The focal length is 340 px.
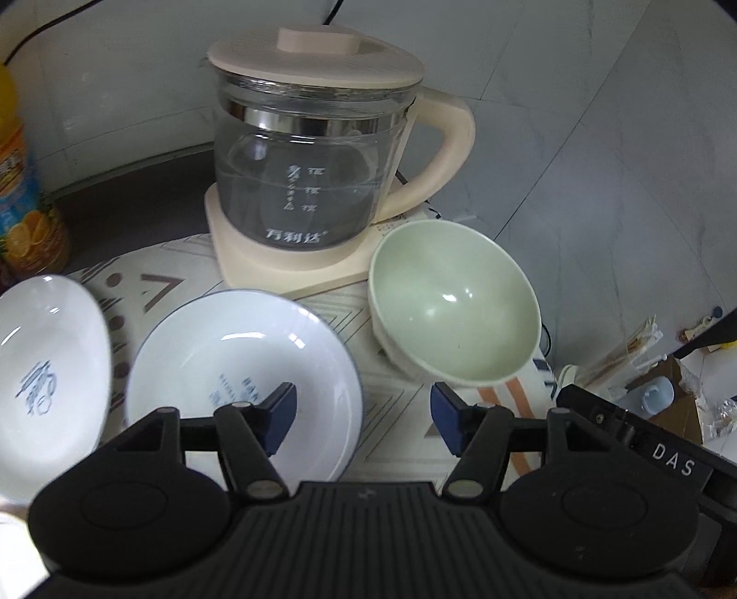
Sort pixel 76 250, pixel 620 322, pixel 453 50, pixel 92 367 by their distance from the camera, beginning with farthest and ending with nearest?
pixel 620 322 → pixel 453 50 → pixel 76 250 → pixel 92 367

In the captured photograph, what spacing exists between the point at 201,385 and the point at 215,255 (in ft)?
0.416

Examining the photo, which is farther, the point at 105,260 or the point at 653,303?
the point at 653,303

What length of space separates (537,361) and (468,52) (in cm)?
41.4

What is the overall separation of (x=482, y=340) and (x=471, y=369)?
1.36 inches

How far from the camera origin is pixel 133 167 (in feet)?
0.944

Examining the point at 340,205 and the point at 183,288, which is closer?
the point at 340,205

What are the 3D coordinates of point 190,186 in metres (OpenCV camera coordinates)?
(-0.193, -0.131, 0.326)

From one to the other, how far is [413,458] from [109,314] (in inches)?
11.51

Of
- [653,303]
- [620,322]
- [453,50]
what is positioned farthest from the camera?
[620,322]

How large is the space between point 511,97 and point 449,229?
15.61 inches

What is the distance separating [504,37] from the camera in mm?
354

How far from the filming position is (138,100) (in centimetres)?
23.7

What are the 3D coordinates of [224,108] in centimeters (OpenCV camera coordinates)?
(-9.3, -12.9, 18.3)

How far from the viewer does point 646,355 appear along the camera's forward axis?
1.599 ft

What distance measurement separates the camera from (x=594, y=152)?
2.053ft

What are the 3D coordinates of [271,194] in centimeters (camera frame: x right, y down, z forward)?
(-6.3, -7.4, 21.6)

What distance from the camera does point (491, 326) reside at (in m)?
0.303

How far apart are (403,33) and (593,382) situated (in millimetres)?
713

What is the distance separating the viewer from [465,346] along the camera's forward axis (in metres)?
0.315

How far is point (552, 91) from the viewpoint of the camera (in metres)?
0.500

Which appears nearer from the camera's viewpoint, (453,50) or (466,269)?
(466,269)

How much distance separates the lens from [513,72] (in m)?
0.426
